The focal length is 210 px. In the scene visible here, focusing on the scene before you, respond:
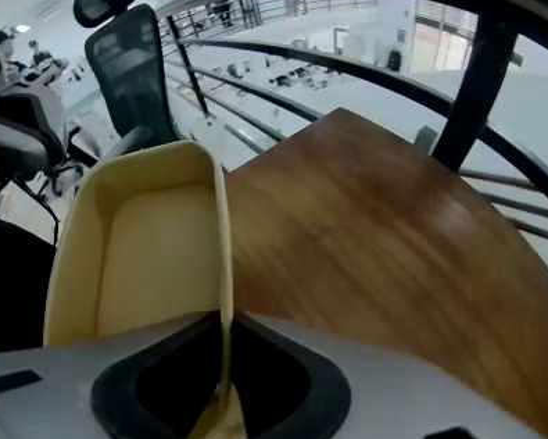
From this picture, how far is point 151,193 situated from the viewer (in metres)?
0.15

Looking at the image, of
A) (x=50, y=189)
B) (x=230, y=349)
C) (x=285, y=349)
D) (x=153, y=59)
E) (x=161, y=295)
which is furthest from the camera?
(x=50, y=189)

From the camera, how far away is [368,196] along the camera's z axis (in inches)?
11.51

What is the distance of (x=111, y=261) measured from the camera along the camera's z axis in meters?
0.14

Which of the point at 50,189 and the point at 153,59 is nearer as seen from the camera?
the point at 153,59

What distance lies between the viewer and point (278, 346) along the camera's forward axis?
0.253 ft

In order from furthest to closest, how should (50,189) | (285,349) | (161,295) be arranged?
(50,189)
(161,295)
(285,349)

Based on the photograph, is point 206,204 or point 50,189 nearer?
point 206,204

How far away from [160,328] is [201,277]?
5.9 cm

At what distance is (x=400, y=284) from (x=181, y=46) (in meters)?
1.60

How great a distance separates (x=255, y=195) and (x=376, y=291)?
0.20 metres

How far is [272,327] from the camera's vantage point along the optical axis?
91 mm

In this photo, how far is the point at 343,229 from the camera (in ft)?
0.87

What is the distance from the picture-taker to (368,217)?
10.81 inches

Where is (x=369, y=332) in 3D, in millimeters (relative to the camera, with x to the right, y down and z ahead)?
(101, 114, 201)

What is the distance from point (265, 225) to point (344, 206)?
0.11 m

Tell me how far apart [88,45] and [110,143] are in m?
1.59

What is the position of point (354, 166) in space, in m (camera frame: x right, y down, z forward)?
(0.129, -0.082, 0.325)

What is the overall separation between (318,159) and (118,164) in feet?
0.94

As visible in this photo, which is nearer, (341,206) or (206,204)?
(206,204)

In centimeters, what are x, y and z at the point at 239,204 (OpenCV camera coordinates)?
(-4.9, -2.1, 29.4)

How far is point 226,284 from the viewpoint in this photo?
10.4 centimetres

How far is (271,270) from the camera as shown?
24.2cm
